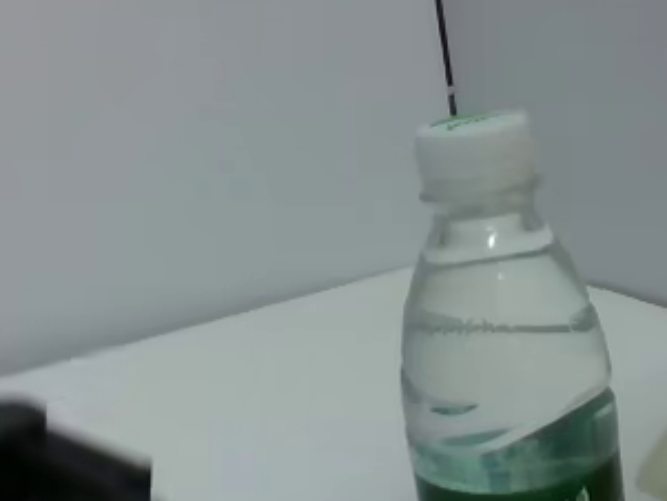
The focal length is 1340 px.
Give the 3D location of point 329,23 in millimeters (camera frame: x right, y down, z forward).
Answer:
(-3, -145, 869)

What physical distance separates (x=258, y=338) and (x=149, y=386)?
0.086 m

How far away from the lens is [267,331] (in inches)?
32.68

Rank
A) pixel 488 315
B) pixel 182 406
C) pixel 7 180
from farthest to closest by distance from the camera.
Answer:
pixel 7 180 → pixel 182 406 → pixel 488 315

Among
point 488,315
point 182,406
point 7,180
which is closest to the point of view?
point 488,315

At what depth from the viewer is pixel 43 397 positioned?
30.23 inches

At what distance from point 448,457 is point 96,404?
41.5 cm

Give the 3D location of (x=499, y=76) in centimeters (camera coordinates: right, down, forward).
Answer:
(10.5, -11.0, 84.9)

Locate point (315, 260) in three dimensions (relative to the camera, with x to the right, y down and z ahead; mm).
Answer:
(-12, 7, 897)

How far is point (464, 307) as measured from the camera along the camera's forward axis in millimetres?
355

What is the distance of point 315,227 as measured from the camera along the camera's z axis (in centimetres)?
89.3

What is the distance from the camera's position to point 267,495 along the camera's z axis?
22.96 inches

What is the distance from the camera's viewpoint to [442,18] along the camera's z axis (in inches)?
35.12

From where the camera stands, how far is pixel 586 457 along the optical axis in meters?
0.355

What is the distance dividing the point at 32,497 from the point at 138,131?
497 mm

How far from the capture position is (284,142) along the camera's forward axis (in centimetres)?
87.4

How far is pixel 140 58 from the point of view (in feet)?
2.735

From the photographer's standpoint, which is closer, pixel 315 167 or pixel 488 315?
pixel 488 315

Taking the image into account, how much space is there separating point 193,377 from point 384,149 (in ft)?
0.746

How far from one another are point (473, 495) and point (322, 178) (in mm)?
543

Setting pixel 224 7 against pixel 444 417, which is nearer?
pixel 444 417

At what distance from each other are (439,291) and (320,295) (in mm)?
533
